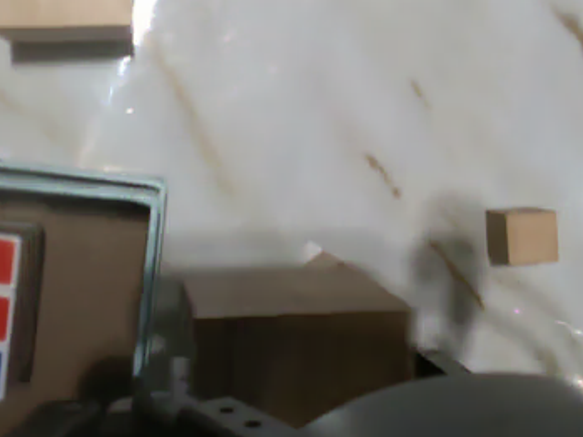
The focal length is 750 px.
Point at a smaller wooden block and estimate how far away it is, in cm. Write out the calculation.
Position in the image: (522, 229)
Edge pixels: (522, 209), (522, 264)
Apparent span = 264 - 209 = 55 px
True span: about 2.2 cm
Distance from the camera = focal length * true span / apparent span = 750 * 2.2 / 55 = 30.0 cm
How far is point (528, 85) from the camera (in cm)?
31.2
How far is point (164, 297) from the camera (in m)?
0.310
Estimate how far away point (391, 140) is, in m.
0.311
